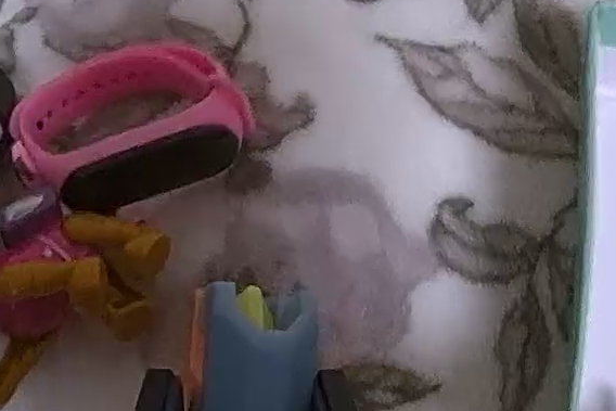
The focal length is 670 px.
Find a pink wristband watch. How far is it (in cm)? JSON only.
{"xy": [184, 146], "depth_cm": 15.9}
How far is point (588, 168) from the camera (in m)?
0.114
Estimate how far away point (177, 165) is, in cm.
16.1
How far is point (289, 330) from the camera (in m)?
0.094
